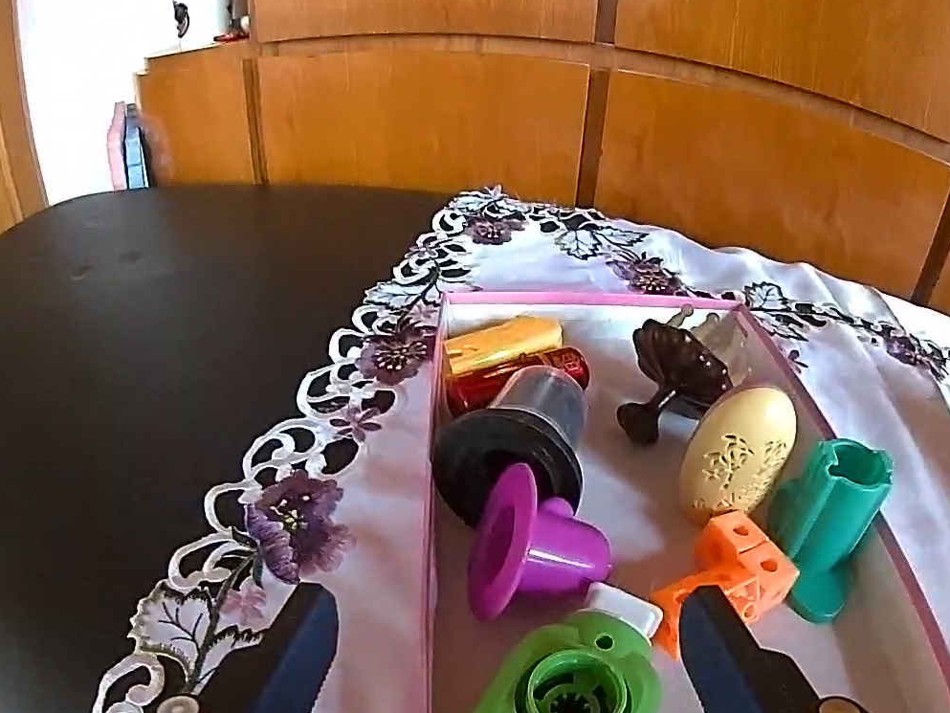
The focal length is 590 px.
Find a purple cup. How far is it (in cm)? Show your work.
Position in the image: (533, 553)
Endpoints: (509, 464), (546, 596)
Span in pixels = √((546 − 509)² + (596 − 464)²) = 137 px
Actual span ≈ 4.5 cm
Depth = focal length × actual span ÷ span in pixels = 590 × 4.5 ÷ 137 = 19.4 cm
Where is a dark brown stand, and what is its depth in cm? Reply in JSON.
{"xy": [672, 371], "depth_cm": 26.4}
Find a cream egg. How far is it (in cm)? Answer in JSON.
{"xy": [737, 462], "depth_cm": 20.5}
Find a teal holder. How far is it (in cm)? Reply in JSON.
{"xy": [832, 523], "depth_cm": 20.0}
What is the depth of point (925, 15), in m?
0.318
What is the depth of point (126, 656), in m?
0.179
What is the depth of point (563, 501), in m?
0.208
